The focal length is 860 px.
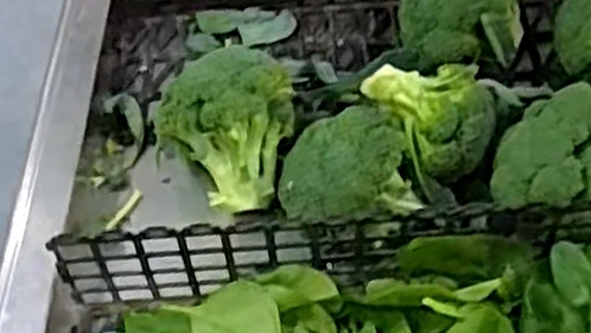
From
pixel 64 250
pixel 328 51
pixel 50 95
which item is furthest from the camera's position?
pixel 328 51

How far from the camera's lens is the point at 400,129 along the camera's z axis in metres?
0.804

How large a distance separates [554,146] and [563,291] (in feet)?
0.407

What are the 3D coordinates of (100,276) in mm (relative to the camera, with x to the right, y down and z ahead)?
(-172, 96, 749)

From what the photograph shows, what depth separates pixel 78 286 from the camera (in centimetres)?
75.4

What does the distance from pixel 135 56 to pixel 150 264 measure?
1.109ft

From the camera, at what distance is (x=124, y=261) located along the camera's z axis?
29.07 inches

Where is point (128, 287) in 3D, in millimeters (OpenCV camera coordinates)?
(-150, 108, 767)

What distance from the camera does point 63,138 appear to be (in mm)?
845

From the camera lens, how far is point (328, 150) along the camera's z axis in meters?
0.749

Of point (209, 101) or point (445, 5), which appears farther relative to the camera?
point (445, 5)

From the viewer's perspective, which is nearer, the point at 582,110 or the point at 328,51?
the point at 582,110

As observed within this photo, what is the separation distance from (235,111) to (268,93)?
1.57 inches

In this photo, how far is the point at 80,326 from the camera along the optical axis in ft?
2.528

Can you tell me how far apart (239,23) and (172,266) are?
37.2 centimetres

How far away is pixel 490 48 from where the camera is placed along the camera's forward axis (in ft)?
3.023

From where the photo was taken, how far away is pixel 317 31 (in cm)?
102.3

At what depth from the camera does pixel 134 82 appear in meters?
0.975

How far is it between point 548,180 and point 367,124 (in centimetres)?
16.1

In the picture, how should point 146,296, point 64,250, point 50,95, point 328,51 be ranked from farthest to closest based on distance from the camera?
1. point 328,51
2. point 50,95
3. point 146,296
4. point 64,250

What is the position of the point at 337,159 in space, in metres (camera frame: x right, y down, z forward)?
(0.036, -0.006, 0.745)

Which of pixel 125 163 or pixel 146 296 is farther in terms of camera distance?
pixel 125 163

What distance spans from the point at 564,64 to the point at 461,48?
0.108 metres
